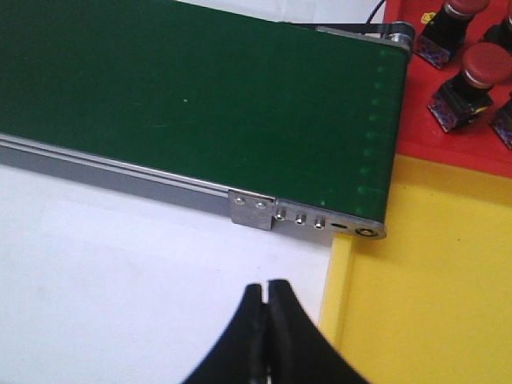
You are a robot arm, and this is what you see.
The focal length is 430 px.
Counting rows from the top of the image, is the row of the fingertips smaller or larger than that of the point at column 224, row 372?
smaller
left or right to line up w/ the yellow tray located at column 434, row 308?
right
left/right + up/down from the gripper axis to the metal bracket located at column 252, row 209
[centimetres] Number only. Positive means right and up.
[-1.3, -4.7]
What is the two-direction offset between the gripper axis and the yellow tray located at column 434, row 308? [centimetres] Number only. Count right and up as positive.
[12.9, -12.9]
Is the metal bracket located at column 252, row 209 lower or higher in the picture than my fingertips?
higher
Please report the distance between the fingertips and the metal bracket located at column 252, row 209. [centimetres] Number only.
20.1
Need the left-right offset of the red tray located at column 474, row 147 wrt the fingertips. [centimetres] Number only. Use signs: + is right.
18.5
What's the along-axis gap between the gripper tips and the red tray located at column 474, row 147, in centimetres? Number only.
28.5
